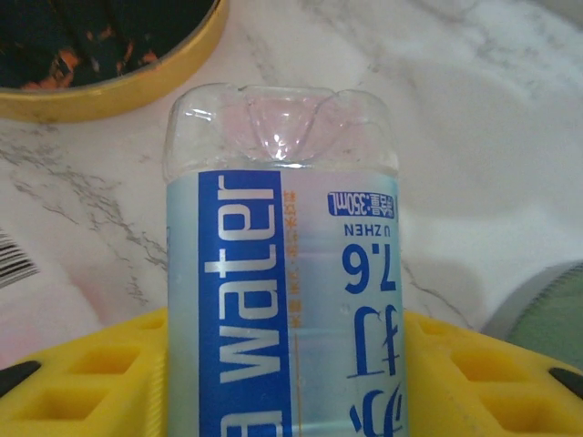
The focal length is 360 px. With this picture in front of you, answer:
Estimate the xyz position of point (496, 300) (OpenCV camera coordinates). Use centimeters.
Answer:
(10.2, 4.1, 17.5)

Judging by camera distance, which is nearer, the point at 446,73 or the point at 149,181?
the point at 149,181

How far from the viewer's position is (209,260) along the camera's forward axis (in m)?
0.067

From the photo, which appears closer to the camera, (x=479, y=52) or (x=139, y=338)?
(x=139, y=338)

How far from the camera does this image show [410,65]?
0.632ft

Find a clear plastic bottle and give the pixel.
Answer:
(282, 228)

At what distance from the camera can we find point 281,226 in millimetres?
69

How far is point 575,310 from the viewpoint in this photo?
0.138 m

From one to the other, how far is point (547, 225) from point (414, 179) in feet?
0.266

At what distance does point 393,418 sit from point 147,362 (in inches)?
1.90

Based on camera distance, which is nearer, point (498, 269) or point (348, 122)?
point (348, 122)

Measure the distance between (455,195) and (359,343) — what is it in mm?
140

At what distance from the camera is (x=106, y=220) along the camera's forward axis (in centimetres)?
14.5

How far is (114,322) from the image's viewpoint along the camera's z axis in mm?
138

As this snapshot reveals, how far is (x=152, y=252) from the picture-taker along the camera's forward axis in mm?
146

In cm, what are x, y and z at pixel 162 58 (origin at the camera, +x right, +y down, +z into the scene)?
(-5.1, -6.4, 14.2)

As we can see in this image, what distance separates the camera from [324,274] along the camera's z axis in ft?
0.224

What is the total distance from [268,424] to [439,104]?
183 mm
